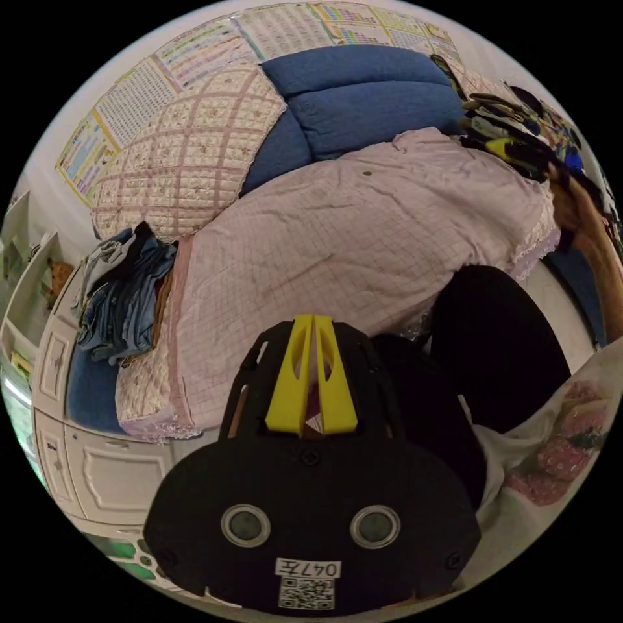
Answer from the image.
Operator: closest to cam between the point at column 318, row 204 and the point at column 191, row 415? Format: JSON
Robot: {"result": "point at column 191, row 415"}
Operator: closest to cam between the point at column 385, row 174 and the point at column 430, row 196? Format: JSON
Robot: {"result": "point at column 430, row 196"}
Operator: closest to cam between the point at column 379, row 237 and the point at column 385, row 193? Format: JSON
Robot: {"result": "point at column 379, row 237"}
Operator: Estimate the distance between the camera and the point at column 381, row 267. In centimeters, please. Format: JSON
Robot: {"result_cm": 46.1}
